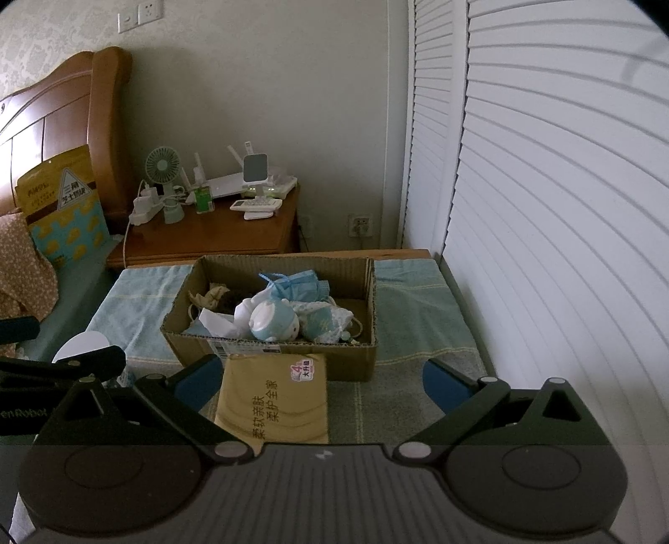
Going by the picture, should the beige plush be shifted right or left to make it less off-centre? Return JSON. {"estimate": "right"}
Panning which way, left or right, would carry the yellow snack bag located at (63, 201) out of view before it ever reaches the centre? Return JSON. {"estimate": "right"}
